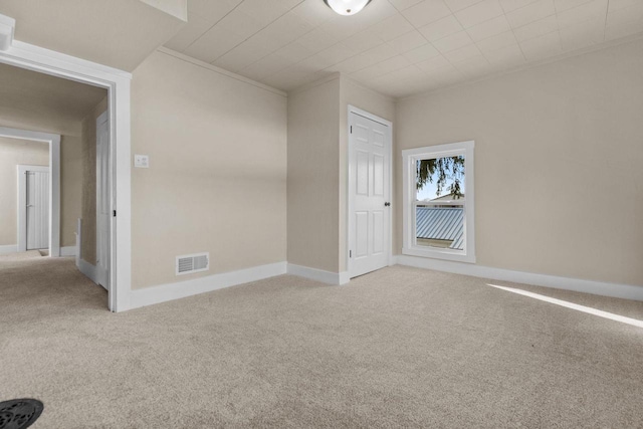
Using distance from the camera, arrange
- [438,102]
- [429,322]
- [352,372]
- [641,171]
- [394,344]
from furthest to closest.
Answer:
[438,102] > [641,171] > [429,322] > [394,344] > [352,372]

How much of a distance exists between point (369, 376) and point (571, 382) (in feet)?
3.60

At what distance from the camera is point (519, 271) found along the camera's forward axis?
12.2 ft

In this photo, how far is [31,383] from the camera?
1626 mm

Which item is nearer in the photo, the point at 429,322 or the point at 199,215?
the point at 429,322

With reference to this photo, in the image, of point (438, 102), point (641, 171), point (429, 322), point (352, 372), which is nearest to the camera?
point (352, 372)

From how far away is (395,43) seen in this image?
3061 millimetres

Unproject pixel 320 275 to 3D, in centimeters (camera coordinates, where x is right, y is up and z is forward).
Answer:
(-1, -79, 389)

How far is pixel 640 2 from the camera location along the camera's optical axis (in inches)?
97.8

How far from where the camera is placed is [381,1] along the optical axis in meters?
2.41

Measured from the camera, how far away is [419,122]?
457 cm

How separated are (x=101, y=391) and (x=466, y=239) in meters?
4.10

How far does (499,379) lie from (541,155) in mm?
2955

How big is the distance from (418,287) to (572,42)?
3034mm

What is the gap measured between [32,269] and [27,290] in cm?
158

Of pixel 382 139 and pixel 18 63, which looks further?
pixel 382 139

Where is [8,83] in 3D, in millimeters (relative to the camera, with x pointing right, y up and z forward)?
(-3694, 1542, 3545)

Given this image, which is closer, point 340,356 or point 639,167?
point 340,356

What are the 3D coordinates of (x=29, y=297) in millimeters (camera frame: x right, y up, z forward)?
(-3079, -880, 3168)

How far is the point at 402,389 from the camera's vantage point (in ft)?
5.17

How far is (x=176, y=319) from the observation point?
254 cm

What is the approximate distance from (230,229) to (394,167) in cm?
270

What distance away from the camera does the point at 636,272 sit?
119 inches
